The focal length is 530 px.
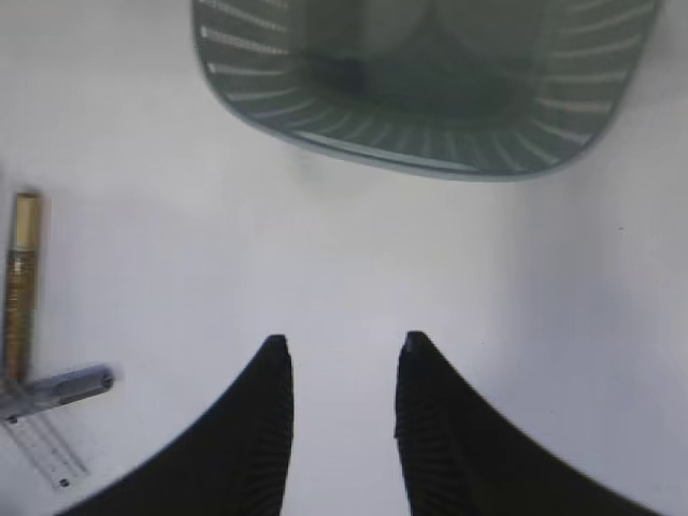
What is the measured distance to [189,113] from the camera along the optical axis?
11.19 inches

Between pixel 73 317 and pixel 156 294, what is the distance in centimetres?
5.7

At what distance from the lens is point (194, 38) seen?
0.184m

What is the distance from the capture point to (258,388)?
0.092 metres

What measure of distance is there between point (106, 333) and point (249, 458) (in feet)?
0.927

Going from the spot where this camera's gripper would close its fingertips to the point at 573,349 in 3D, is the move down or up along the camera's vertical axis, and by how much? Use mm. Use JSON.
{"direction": "down", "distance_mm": 33}

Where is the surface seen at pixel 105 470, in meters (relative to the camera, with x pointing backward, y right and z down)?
(-0.342, -0.155, 0.150)

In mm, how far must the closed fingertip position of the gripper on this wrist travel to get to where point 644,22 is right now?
149

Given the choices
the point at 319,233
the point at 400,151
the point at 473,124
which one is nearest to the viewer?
the point at 400,151

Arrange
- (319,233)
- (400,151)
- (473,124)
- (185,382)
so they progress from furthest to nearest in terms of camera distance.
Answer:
(185,382) > (319,233) > (473,124) > (400,151)

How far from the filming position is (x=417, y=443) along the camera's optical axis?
0.317 ft

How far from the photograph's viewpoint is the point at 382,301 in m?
0.289

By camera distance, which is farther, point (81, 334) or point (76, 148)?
point (81, 334)

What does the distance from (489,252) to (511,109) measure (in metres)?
0.072

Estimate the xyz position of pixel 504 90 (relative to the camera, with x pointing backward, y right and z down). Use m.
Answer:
(-0.258, 0.077, -0.071)

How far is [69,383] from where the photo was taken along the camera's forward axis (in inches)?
12.77

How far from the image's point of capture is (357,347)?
0.975 ft

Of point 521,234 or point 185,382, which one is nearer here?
point 521,234

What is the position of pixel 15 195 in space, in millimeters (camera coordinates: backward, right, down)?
(-311, -193, -25)

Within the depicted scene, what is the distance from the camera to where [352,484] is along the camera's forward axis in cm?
31.5

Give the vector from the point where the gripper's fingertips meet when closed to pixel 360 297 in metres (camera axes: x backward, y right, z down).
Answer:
(-0.170, 0.009, 0.008)

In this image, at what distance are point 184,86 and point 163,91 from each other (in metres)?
0.012

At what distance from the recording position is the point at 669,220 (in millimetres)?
258

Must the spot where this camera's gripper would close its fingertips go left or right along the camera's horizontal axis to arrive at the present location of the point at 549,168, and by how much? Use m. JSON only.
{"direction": "right", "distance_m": 0.070}

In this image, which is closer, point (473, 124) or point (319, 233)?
point (473, 124)

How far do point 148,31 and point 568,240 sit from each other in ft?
0.792

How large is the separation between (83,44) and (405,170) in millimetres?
210
